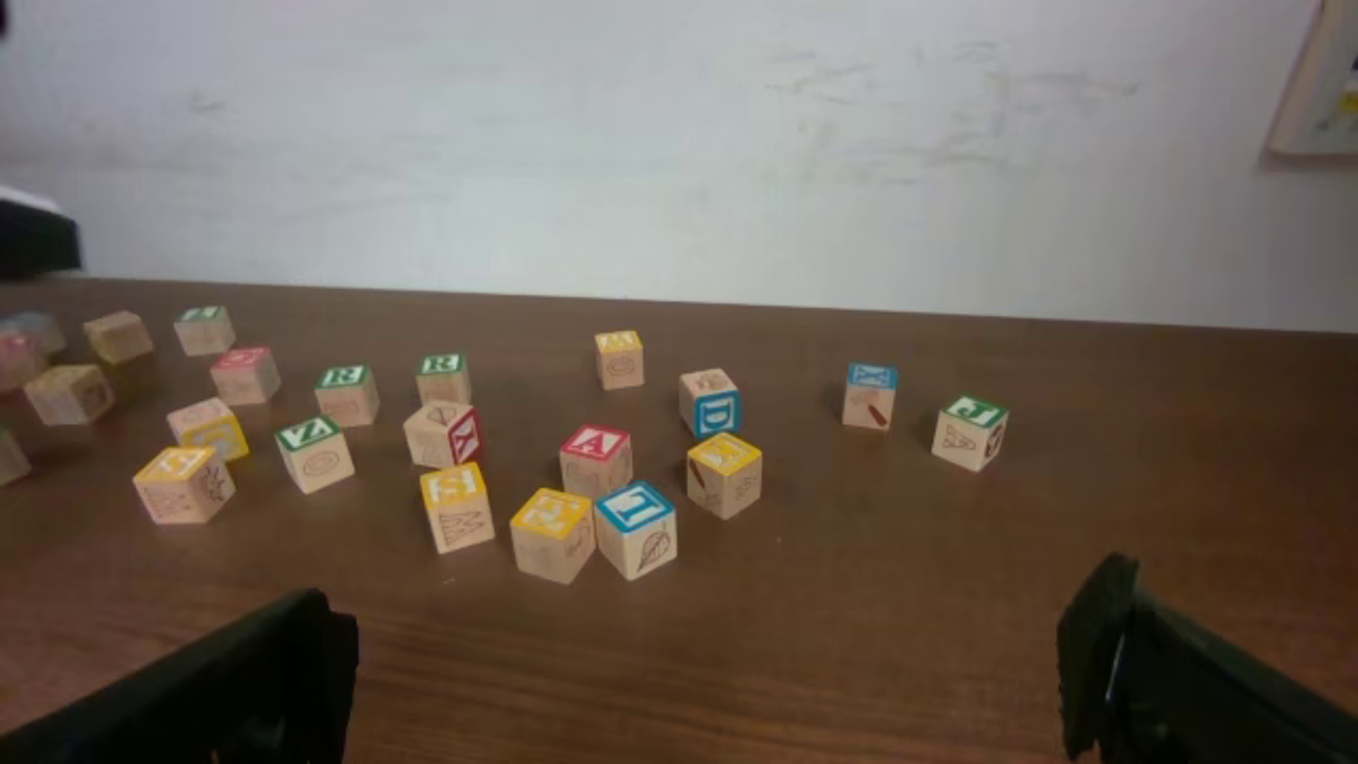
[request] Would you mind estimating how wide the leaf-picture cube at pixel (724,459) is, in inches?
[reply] 1.6
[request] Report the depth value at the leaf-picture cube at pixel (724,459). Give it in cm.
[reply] 37.3
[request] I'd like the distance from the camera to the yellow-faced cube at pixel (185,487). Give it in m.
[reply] 0.371
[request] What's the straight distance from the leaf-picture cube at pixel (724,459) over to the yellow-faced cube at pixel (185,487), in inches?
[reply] 11.6
